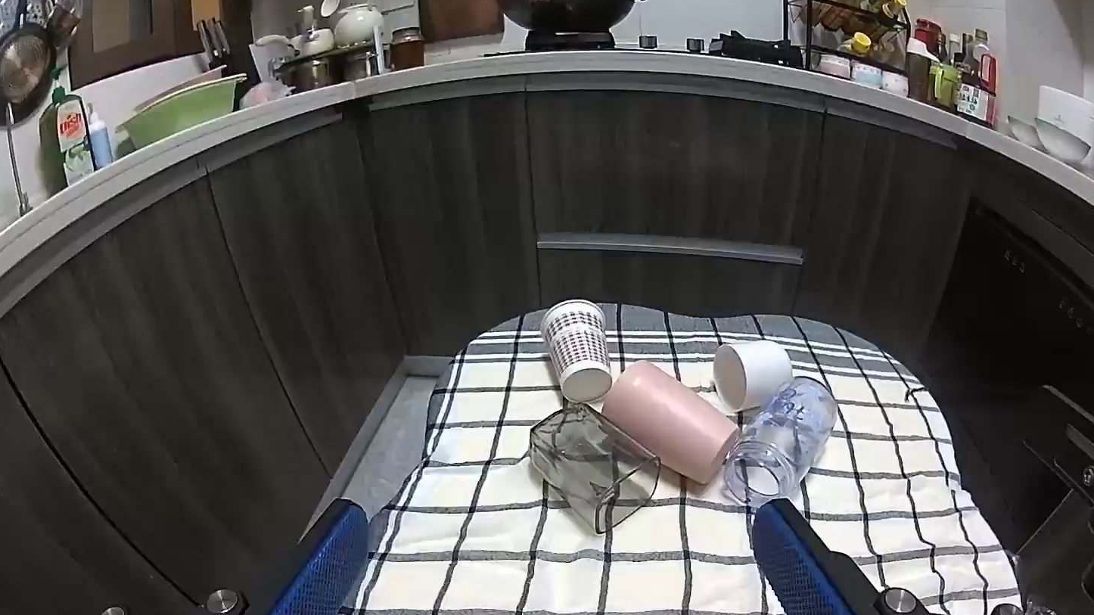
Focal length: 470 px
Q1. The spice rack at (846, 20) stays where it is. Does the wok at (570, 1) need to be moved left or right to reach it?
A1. right

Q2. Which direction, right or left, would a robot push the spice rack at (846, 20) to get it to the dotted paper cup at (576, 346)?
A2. left

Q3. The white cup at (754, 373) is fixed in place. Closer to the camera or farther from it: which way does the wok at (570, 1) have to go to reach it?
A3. closer

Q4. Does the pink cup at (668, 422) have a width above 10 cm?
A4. no

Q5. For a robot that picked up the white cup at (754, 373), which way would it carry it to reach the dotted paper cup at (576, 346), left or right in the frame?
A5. left

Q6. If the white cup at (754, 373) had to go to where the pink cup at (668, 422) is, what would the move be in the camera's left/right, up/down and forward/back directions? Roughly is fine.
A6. 10 cm to the left / 4 cm down / 4 cm back

